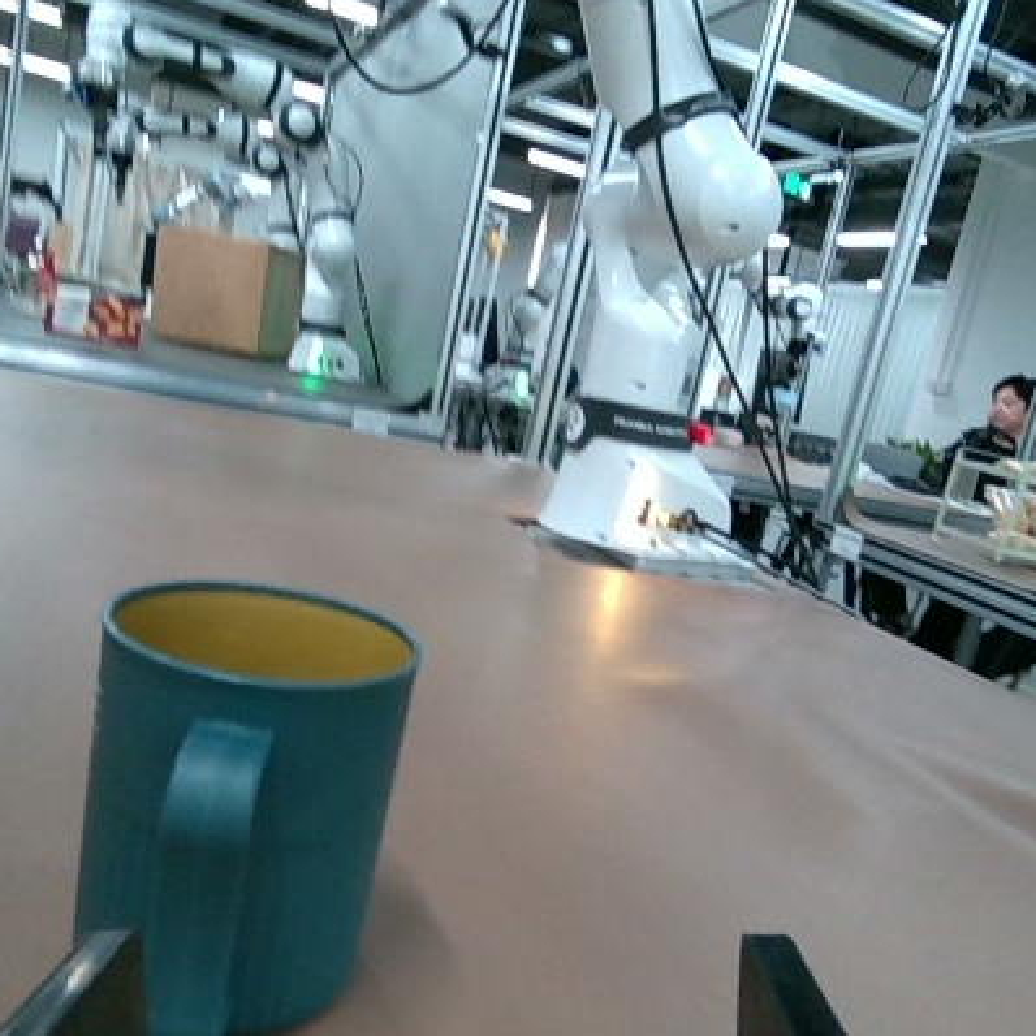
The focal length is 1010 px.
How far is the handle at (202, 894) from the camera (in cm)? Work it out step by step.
Actual size ~ 1.8 cm
Endpoints: (154, 887), (239, 900)
Size in pixels = sqrt((239 - 154)**2 + (900 - 887)**2) = 86 px
Distance from the camera = focal length * actual size / size in pixels = 1010 * 1.8 / 86 = 21.1 cm
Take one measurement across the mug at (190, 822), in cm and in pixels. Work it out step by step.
Actual size ~ 7.3 cm
Endpoints: (86, 813), (379, 840)
Size in pixels = sqrt((379 - 86)**2 + (840 - 813)**2) = 294 px
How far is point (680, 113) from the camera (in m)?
0.89
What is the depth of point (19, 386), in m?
1.33
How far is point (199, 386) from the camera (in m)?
1.93
